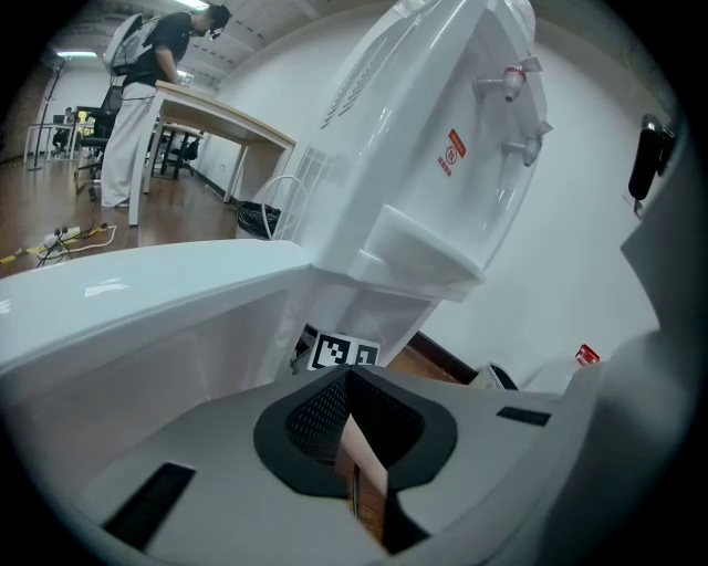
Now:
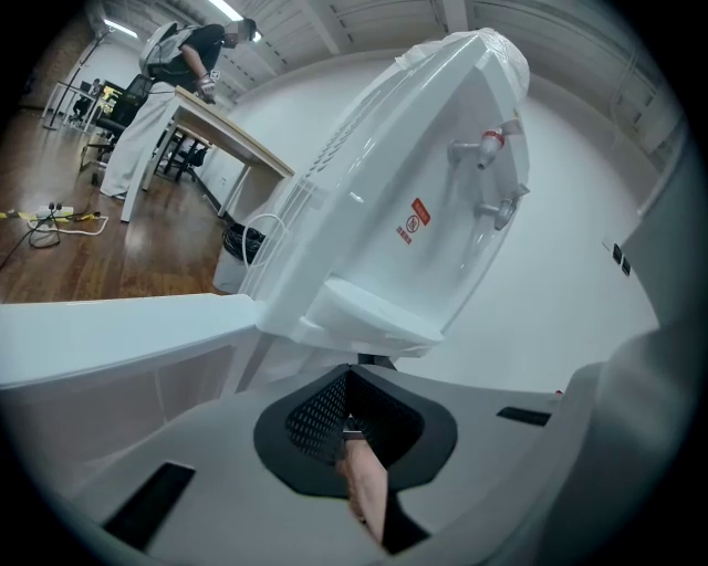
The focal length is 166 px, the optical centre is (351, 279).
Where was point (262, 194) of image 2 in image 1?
[265, 170]
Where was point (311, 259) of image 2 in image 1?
[370, 178]
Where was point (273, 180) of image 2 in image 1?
[275, 154]
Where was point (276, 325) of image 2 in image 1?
[332, 261]
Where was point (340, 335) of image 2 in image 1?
[398, 269]
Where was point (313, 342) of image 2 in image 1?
[373, 278]
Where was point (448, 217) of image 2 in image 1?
[481, 150]
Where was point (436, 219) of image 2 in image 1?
[471, 152]
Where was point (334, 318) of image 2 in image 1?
[396, 247]
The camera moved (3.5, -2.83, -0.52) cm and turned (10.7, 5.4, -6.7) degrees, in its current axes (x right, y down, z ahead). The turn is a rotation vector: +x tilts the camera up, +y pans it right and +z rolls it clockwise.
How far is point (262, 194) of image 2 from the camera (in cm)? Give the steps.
In image 1: (265, 170)
Lens distortion: too large to triangulate
Depth by eye ≈ 117.2 cm
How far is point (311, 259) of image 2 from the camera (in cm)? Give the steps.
In image 1: (370, 178)
Lens distortion: too large to triangulate
Depth by eye ≈ 10.7 cm
